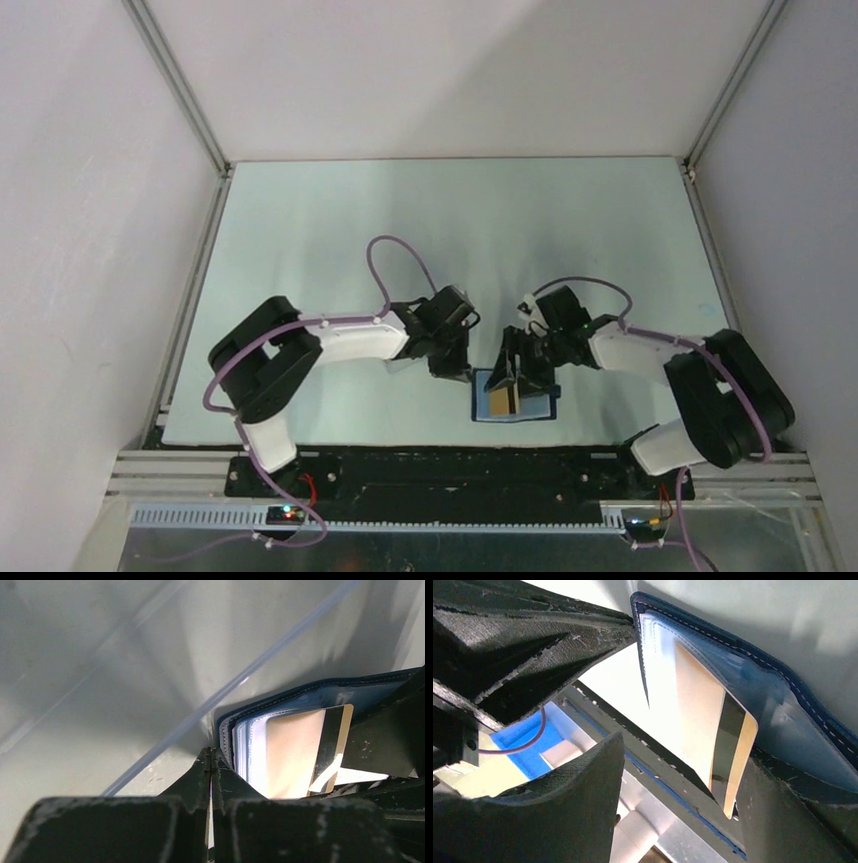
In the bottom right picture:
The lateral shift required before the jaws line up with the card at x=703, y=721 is 1.2 cm right.
